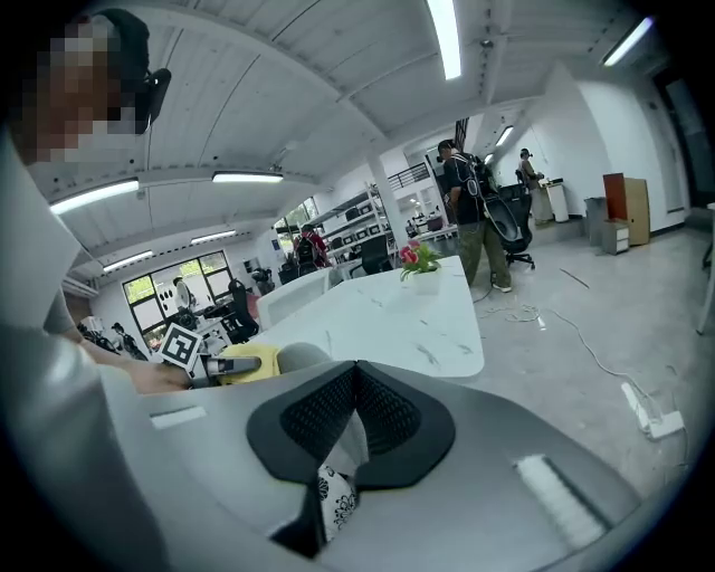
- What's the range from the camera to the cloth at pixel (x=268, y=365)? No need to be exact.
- Measured from the camera, the cloth at pixel (x=268, y=365) is 0.31 meters away.
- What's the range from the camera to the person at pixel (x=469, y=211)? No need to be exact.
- Measured from the camera, the person at pixel (x=469, y=211) is 1.48 meters away.
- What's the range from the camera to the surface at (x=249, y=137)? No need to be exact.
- Measured from the camera, the surface at (x=249, y=137) is 1.66 meters away.
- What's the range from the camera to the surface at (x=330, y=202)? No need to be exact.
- Measured from the camera, the surface at (x=330, y=202) is 6.97 meters away.
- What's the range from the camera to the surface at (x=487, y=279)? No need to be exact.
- Measured from the camera, the surface at (x=487, y=279) is 1.89 meters away.
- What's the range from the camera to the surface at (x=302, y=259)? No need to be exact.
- Measured from the camera, the surface at (x=302, y=259) is 2.53 meters away.
